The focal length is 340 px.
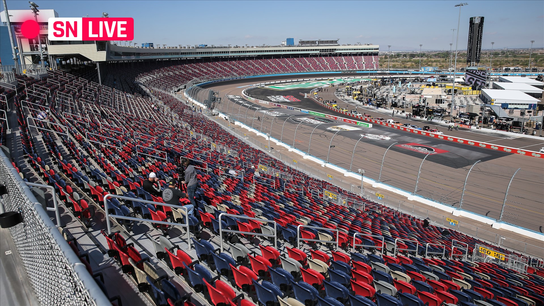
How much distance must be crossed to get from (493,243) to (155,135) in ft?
62.7

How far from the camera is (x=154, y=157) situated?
14180 millimetres

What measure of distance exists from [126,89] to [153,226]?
4091 centimetres

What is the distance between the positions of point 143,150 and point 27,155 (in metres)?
4.91

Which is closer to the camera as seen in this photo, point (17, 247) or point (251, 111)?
point (17, 247)

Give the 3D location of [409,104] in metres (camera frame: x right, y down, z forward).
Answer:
(24.76, -8.65, 61.41)

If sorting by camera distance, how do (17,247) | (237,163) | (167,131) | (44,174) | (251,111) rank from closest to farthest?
(17,247) → (44,174) → (237,163) → (167,131) → (251,111)

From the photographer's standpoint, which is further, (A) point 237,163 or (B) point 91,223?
(A) point 237,163

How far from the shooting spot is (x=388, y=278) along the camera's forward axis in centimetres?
710

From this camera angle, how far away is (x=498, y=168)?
2545 centimetres

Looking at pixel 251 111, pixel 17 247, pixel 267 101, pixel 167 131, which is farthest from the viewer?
pixel 267 101

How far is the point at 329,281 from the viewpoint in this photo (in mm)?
6473

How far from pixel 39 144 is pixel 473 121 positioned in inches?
1964

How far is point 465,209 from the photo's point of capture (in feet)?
64.0

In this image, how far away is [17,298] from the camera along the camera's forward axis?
447cm

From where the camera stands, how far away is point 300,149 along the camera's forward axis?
32.3 m

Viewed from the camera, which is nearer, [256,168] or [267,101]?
[256,168]

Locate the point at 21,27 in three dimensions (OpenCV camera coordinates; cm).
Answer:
(-3034, -1520, 4134)

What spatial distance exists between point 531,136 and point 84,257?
147ft

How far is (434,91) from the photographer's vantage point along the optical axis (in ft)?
220

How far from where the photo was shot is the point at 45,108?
20094mm

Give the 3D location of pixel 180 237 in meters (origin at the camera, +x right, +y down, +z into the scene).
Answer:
(-1.99, 1.82, 7.37)

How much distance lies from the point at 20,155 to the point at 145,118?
1565 centimetres
